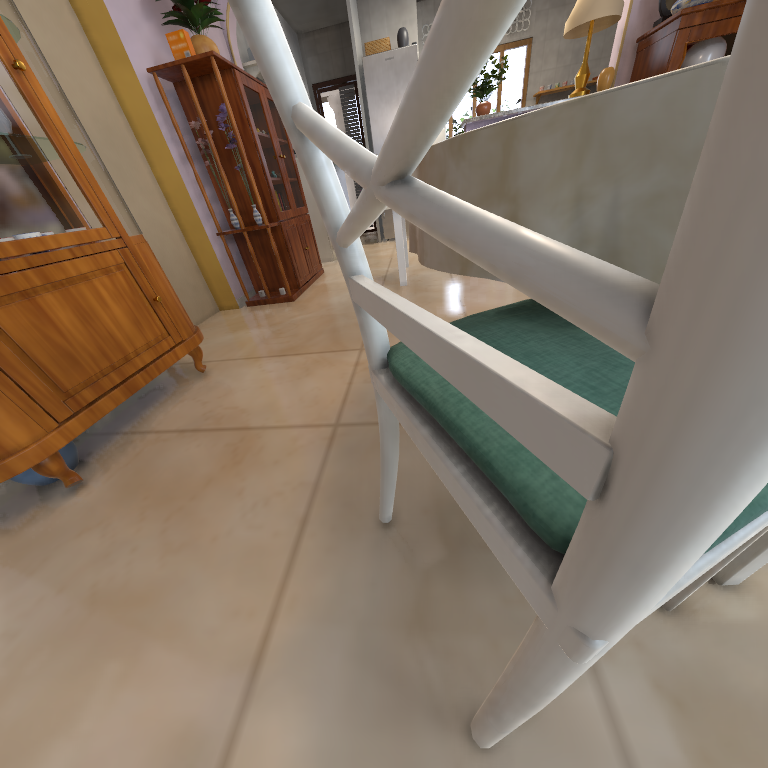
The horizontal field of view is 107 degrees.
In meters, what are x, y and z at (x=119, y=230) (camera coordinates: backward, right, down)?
(-1.132, -1.056, -0.613)

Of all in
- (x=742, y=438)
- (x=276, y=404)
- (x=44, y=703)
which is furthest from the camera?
(x=276, y=404)

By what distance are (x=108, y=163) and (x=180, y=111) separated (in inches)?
28.44

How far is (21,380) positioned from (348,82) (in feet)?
19.935

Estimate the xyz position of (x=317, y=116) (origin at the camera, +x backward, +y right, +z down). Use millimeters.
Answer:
(-254, -60, -240)

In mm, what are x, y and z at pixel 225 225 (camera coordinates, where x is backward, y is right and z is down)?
(-2436, -1363, -1363)

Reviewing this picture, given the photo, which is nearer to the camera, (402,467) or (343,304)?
(402,467)

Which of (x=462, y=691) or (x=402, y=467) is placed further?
(x=402, y=467)

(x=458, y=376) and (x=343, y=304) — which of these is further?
(x=343, y=304)

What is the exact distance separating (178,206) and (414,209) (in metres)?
2.792

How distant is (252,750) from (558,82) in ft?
23.066

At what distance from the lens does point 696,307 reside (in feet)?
0.209

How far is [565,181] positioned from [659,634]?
75.3 cm

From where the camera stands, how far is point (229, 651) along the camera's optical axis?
0.564 meters

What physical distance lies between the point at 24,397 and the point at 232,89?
7.471 ft

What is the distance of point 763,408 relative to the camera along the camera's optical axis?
65 mm

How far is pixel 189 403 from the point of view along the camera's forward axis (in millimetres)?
1351

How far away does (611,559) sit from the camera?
0.429 ft

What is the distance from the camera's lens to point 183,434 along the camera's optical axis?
1161 millimetres

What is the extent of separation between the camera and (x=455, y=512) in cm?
73.3

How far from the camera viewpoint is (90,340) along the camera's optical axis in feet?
3.314

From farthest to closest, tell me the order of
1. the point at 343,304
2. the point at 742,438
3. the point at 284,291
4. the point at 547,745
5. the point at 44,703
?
the point at 284,291 → the point at 343,304 → the point at 44,703 → the point at 547,745 → the point at 742,438

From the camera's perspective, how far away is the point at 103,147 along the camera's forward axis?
67.05 inches
